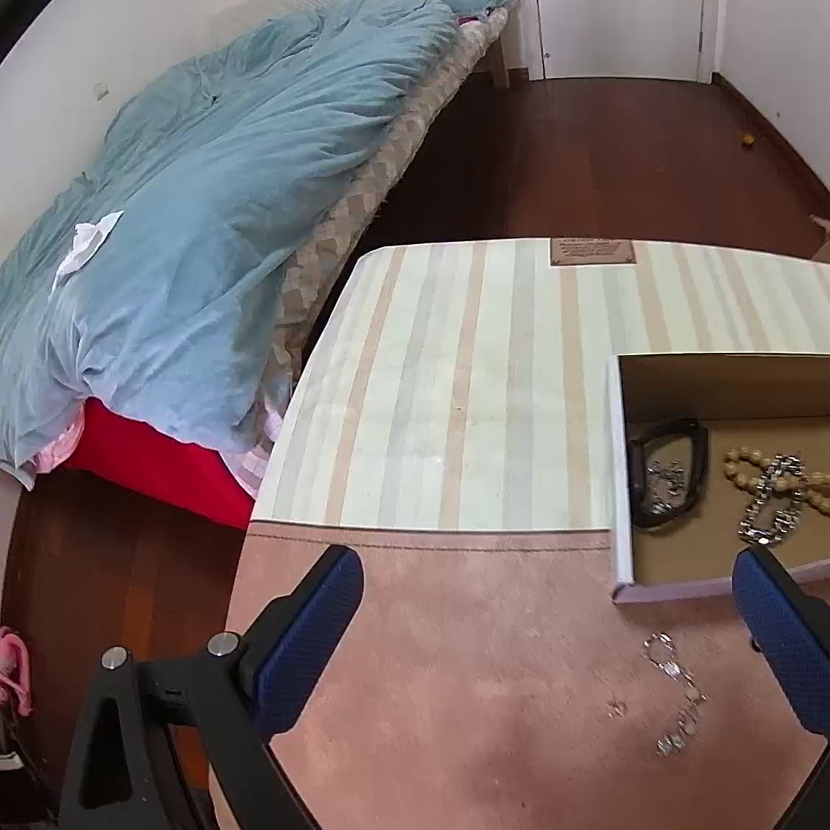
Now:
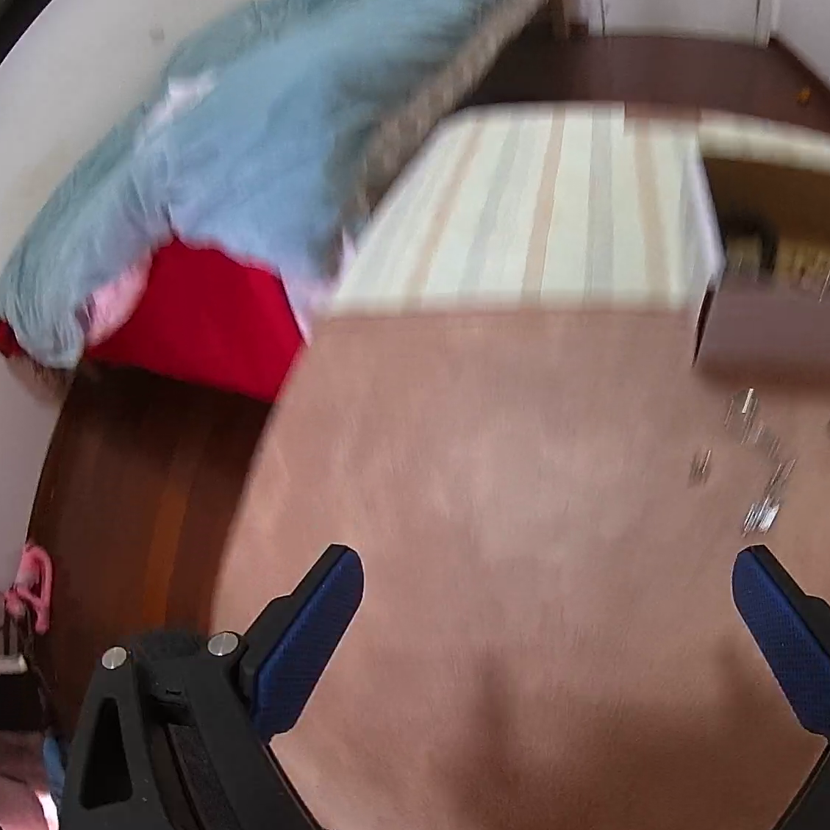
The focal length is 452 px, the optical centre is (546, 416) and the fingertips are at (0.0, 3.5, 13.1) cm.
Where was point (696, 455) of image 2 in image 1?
[613, 698]
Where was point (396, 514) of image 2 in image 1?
[348, 739]
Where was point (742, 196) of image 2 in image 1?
[670, 392]
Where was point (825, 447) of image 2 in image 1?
[744, 668]
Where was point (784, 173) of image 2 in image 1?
[712, 361]
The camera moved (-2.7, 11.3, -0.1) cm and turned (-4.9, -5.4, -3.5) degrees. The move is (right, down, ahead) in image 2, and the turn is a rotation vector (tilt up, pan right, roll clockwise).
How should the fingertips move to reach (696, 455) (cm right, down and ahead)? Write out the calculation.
Same point in image 1: (613, 698)
Lens distortion: too large to triangulate
Depth by eye ≈ 21.7 cm
Right of the camera ≈ 7.5 cm
Down from the camera ≈ 2.0 cm
Offset = (right, down, depth) - fingertips = (7.5, 2.0, 21.7) - (0.0, 3.5, 13.1) = (7.5, -1.5, 8.6) cm
Between the fingers? no
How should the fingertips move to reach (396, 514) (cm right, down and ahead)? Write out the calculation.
Same point in image 1: (348, 739)
Lens distortion: too large to triangulate
Depth by eye ≈ 22.2 cm
Right of the camera ≈ -7.8 cm
Down from the camera ≈ 5.1 cm
Offset = (right, down, depth) - fingertips = (-7.8, 5.1, 22.2) - (0.0, 3.5, 13.1) = (-7.8, 1.6, 9.1) cm
Between the fingers? no
